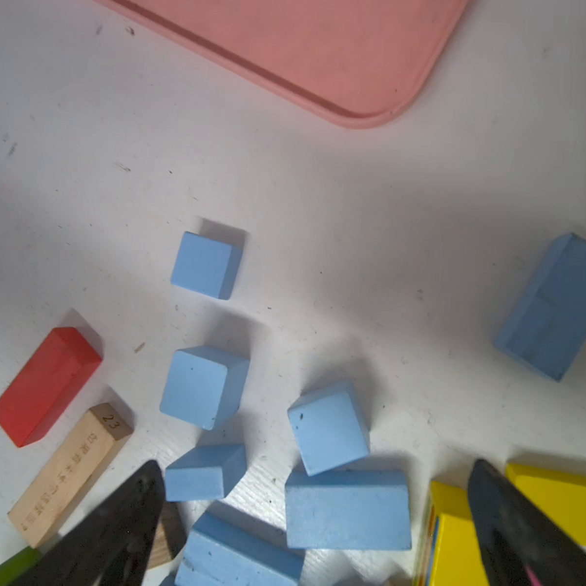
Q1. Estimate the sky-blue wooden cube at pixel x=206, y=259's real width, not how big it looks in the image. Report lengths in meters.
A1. The sky-blue wooden cube at pixel x=206, y=259: about 0.033 meters.

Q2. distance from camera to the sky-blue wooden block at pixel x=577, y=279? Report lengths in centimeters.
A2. Around 15.2 centimeters.

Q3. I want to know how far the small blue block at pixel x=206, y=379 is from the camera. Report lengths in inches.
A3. The camera is 6.3 inches from the small blue block at pixel x=206, y=379.

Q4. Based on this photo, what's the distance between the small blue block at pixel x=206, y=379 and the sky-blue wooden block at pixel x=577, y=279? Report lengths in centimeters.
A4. Straight line: 18.0 centimeters.

